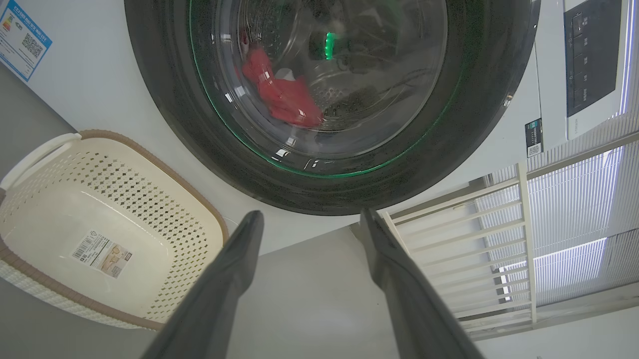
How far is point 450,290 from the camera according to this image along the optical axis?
77.41 inches

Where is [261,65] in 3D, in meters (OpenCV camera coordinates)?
(-0.096, -0.206, 0.395)

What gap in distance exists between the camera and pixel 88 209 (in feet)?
1.328

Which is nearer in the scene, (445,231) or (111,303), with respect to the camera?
(111,303)

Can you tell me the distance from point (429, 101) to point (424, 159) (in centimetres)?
9.1

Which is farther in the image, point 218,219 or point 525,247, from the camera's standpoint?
point 525,247

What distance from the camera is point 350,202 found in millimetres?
445

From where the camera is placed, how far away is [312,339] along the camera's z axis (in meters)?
0.869

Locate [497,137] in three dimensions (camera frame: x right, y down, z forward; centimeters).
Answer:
(27.7, -8.3, 37.2)

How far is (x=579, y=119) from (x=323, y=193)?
15.76 inches

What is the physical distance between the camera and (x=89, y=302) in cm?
34.8

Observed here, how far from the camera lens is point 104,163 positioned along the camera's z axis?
1.308 ft

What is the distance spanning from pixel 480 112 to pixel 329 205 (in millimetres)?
275

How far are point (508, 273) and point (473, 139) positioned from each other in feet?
6.377

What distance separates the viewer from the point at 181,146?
42.7 centimetres

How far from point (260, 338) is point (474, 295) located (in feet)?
6.582

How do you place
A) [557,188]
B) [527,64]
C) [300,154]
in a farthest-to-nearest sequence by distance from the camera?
[557,188] → [300,154] → [527,64]

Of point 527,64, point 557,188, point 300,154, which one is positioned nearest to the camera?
point 527,64

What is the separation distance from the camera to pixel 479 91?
33.2cm

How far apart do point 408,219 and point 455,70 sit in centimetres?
138.0

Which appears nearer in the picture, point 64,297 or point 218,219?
point 64,297

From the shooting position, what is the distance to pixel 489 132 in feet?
1.125

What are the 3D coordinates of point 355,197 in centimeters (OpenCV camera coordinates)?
(6.4, 1.1, 44.4)
